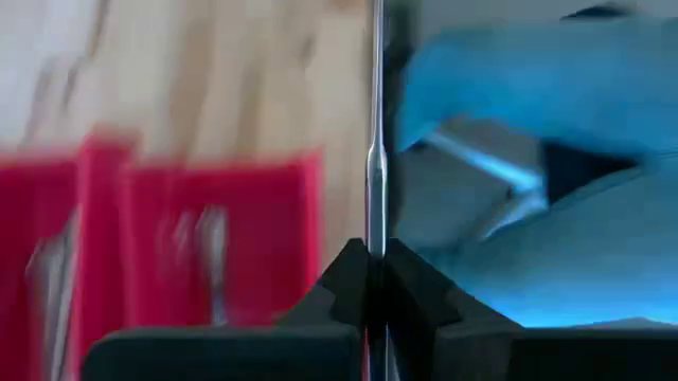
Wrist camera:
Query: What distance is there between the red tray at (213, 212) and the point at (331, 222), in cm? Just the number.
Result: 9.4
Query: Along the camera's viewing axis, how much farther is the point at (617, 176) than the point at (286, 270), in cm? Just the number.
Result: 30.7
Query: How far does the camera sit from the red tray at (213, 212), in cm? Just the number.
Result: 26.8
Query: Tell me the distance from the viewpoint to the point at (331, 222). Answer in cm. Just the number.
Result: 28.5
